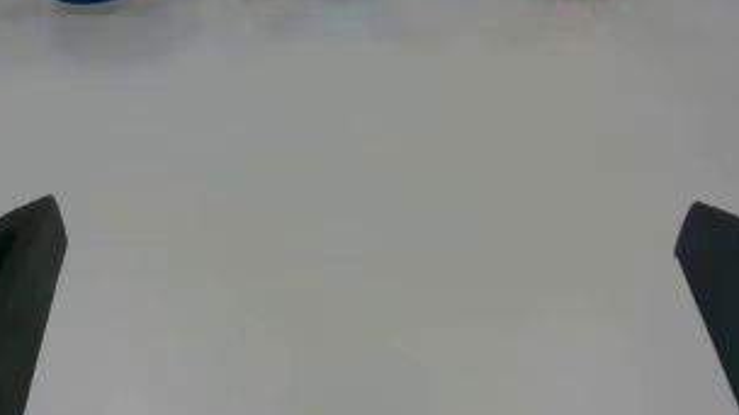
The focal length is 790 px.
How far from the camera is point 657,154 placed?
392mm

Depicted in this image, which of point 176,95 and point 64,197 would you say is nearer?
point 64,197

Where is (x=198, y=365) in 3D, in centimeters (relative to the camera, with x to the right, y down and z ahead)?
(-6.2, 5.7, 27.8)

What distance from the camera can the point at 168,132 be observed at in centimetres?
38.6

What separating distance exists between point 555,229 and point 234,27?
235 mm

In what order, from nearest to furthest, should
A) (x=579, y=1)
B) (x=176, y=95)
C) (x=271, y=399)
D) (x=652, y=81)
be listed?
1. (x=271, y=399)
2. (x=176, y=95)
3. (x=652, y=81)
4. (x=579, y=1)

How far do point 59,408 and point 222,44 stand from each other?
0.256m

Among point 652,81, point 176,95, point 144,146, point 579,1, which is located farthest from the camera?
point 579,1

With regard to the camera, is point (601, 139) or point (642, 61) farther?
point (642, 61)

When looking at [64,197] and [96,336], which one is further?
[64,197]

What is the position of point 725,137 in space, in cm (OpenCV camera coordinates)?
(17.6, -3.4, 40.6)

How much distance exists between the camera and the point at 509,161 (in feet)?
1.252

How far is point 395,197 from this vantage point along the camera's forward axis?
0.356 m

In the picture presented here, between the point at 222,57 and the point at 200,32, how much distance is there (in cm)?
3.1

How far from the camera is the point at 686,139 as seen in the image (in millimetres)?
403

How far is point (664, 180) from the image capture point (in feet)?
1.230

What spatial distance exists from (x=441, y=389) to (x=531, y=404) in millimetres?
31

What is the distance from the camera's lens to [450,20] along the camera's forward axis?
49.1 cm

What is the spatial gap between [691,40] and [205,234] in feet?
1.045

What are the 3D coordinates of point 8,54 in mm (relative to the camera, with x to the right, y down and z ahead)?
(-206, -87, 438)

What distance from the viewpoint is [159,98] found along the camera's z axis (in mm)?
409

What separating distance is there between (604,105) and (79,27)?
303mm

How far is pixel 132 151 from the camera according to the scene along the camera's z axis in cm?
37.2
